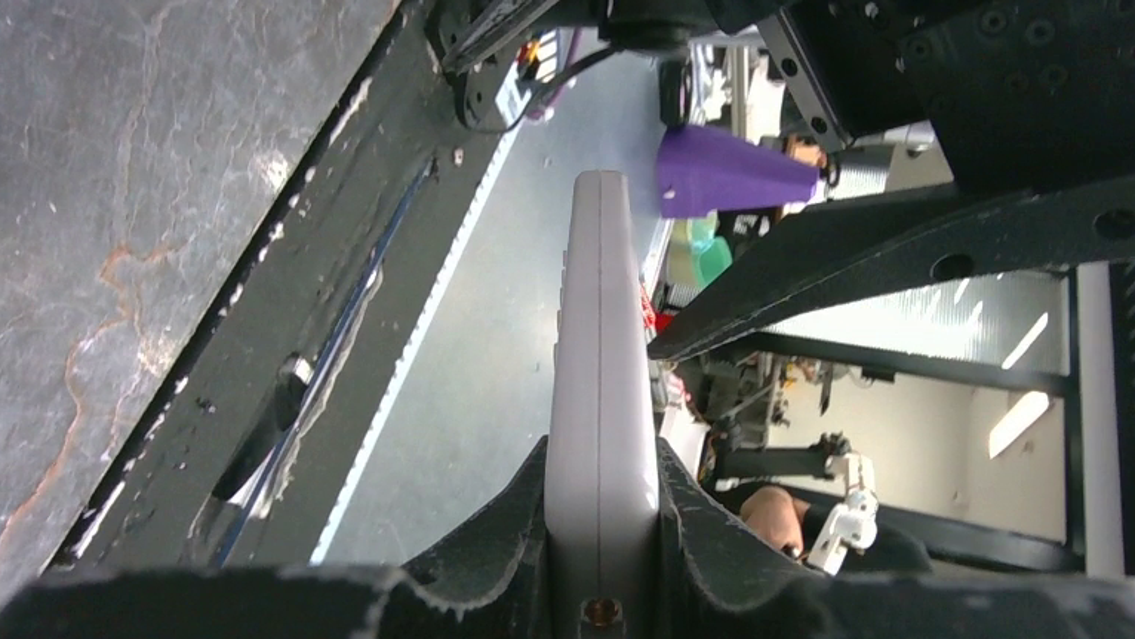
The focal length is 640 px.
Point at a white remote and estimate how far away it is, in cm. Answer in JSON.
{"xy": [600, 448], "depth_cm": 9.5}
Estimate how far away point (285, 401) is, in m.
0.29
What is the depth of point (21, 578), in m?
0.20
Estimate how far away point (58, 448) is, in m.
0.20
